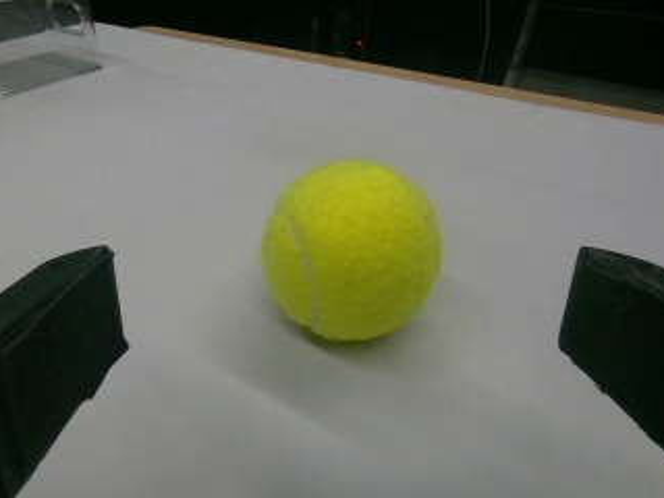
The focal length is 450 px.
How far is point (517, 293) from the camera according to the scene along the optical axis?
20.7 centimetres

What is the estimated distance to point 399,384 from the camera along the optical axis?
0.164m

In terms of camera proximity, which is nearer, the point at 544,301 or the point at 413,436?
the point at 413,436

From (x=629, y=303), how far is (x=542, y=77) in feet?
5.280

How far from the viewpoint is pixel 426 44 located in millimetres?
1600

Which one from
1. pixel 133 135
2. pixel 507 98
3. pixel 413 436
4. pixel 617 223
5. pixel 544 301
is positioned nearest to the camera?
pixel 413 436

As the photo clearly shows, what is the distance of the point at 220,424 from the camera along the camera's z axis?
14.6cm

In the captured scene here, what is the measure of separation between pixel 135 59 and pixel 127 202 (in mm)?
300

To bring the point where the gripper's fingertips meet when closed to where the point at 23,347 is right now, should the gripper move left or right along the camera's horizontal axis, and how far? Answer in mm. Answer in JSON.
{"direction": "left", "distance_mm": 43}

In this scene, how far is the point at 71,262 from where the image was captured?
0.076 meters

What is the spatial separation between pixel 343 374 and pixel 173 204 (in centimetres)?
14.5

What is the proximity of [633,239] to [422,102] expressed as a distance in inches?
8.19

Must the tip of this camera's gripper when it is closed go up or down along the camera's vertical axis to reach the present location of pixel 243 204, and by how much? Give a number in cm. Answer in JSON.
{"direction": "up", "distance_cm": 3.2}

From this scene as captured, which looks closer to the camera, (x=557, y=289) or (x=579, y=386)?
(x=579, y=386)

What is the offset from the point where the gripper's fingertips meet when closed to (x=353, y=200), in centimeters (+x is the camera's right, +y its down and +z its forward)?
(0.5, -2.2, 3.0)

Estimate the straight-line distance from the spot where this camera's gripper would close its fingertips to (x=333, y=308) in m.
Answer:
0.037

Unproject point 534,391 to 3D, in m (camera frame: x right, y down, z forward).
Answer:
(0.072, 0.051, 0.166)

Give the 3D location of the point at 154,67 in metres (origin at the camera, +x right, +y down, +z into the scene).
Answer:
(-0.183, -0.187, 0.452)

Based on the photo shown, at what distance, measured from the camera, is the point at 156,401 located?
0.151m

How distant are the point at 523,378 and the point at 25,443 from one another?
15.9 centimetres

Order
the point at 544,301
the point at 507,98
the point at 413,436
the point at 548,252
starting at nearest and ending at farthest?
the point at 413,436 → the point at 544,301 → the point at 548,252 → the point at 507,98

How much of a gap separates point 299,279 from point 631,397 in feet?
0.300

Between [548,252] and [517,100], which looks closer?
[548,252]

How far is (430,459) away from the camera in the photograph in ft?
0.466

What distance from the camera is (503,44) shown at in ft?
4.781

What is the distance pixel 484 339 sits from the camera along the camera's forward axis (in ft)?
0.603

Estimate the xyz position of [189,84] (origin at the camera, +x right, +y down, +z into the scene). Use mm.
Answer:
(-133, -155, 413)
